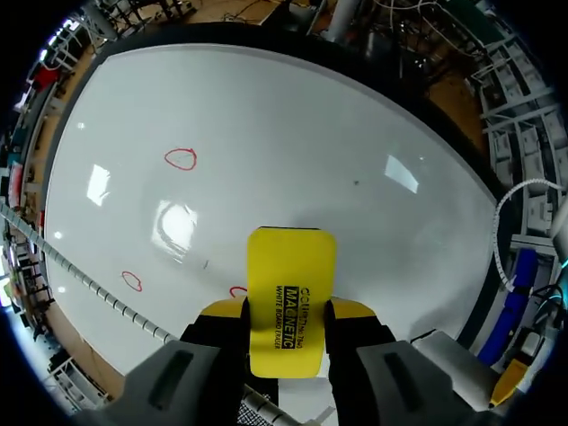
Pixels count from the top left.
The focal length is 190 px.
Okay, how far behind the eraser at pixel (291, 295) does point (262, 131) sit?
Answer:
That's about 2.8 inches.
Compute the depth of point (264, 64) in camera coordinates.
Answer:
Roughly 6.5 inches.
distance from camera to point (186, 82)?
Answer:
Roughly 6.4 inches from the viewpoint.
